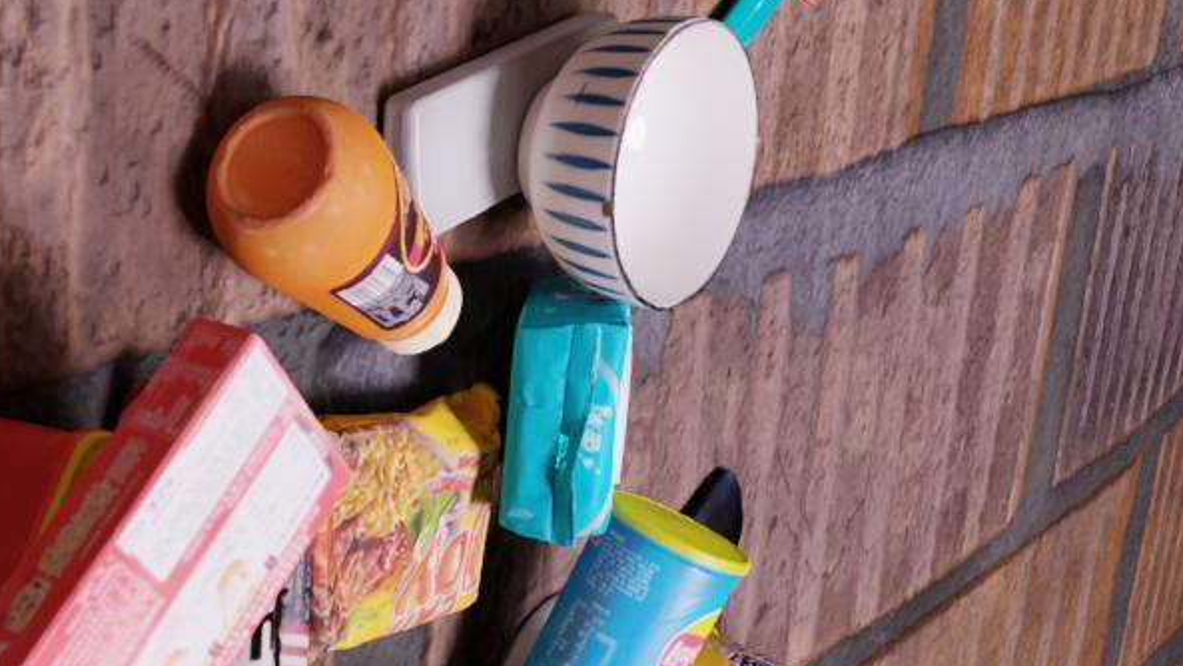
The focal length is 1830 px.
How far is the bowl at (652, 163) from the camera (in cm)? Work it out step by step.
Edge pixels: (647, 19), (647, 308)
Real size across the line of sight ≈ 11.9 cm
Size in pixels = 308 - 19 = 289 px
Depth = focal length · real size / size in pixels = 1830 · 11.9 / 289 = 75.4 cm
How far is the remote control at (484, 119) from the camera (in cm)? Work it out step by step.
Edge pixels: (384, 138), (616, 17)
Real size across the line of sight ≈ 10.9 cm
Size in pixels = √((616 - 384)² + (138 - 17)²) = 262 px
Depth = focal length · real size / size in pixels = 1830 · 10.9 / 262 = 76.1 cm
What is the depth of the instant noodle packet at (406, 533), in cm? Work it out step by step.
Edge pixels: (491, 388), (318, 646)
Real size across the line of sight ≈ 12.7 cm
Size in pixels = √((491 - 318)² + (646 - 388)²) = 311 px
Depth = focal length · real size / size in pixels = 1830 · 12.7 / 311 = 74.7 cm
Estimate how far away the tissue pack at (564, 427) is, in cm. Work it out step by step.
Edge pixels: (581, 286), (548, 542)
Real size across the line of sight ≈ 11.0 cm
Size in pixels = √((581 - 548)² + (542 - 286)²) = 258 px
Depth = focal length · real size / size in pixels = 1830 · 11.0 / 258 = 78.0 cm
